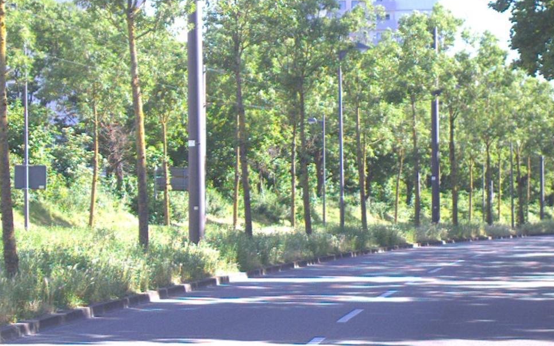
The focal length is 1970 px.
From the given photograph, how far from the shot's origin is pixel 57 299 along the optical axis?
950 inches

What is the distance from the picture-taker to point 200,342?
21116 mm

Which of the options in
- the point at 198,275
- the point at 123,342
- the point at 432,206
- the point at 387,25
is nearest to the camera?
the point at 123,342

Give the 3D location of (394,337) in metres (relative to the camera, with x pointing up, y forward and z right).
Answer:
(-1.86, 22.42, 1.33)

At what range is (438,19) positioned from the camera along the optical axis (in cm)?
7510

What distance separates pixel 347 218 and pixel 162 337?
1502 inches

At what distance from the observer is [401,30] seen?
64.7m

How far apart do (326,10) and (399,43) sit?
18.4m

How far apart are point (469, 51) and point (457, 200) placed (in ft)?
23.6

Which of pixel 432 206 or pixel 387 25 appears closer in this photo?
pixel 387 25

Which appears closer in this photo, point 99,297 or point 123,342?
point 123,342

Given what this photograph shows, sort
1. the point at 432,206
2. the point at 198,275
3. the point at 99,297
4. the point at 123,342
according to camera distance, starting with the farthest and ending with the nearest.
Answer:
the point at 432,206 → the point at 198,275 → the point at 99,297 → the point at 123,342

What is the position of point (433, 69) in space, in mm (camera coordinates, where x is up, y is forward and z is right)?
(3838, 74637, 5868)

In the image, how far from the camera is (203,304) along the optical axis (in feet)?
93.7

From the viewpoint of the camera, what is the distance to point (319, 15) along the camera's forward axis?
45.8 m

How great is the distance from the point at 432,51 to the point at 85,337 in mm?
54011

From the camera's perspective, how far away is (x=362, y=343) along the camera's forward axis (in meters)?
21.6

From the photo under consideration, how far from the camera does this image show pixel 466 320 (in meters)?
25.8

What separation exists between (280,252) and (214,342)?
2158cm

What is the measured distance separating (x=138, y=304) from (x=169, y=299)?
218 cm

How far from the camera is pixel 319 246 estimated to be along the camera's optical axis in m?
49.0

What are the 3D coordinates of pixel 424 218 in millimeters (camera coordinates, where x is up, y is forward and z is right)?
(-1560, 68818, 5119)
